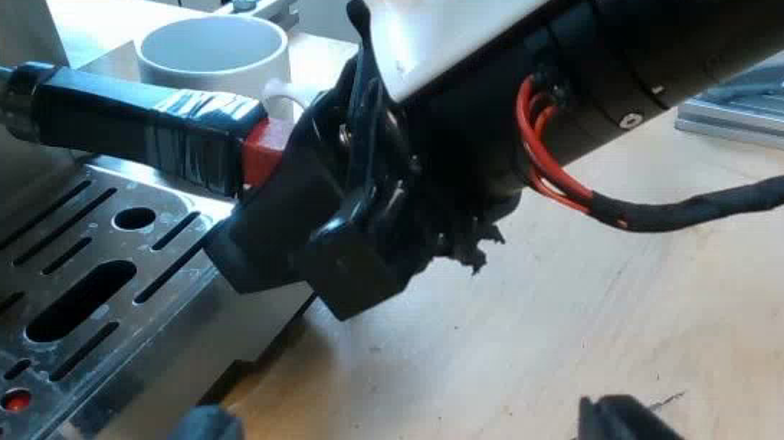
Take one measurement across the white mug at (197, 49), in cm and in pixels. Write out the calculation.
True span: about 8.2 cm
Edges: (147, 36), (290, 74)
Apparent span = sqrt((290 - 147)^2 + (74 - 36)^2) = 148 px
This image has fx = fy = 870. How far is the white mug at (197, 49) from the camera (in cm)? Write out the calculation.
Depth = focal length * true span / apparent span = 870 * 8.2 / 148 = 48.2 cm
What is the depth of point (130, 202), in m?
0.413
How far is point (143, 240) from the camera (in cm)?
38.7
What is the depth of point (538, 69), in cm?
22.4
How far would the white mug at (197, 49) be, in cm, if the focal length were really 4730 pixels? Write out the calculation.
Depth = focal length * true span / apparent span = 4730 * 8.2 / 148 = 262.1 cm
